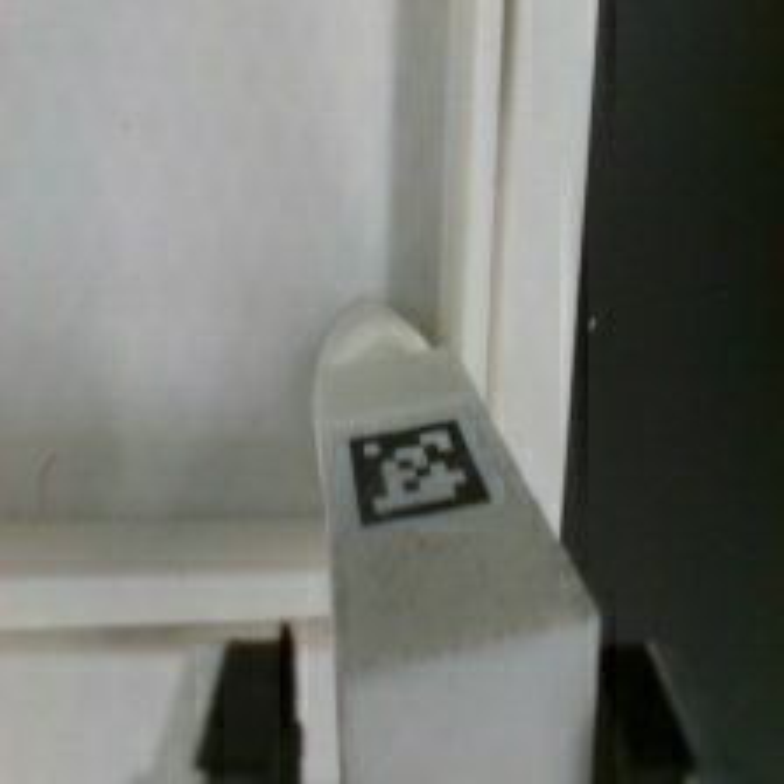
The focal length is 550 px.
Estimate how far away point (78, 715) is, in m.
0.123
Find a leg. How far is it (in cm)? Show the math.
Location: (439, 579)
Edges: (331, 555), (554, 538)
Apparent size = sqrt((554 - 331)^2 + (555 - 538)^2) = 224 px
True size ≈ 3.1 cm
Distance = focal length * true size / apparent size = 550 * 3.1 / 224 = 7.6 cm
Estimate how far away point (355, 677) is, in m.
0.062
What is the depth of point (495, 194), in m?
0.133
